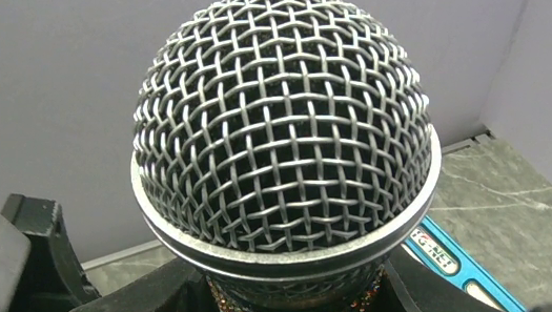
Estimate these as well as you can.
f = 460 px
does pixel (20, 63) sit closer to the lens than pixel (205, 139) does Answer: No
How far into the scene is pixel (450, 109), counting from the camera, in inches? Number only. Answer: 26.4
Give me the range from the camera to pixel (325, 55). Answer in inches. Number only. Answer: 2.7
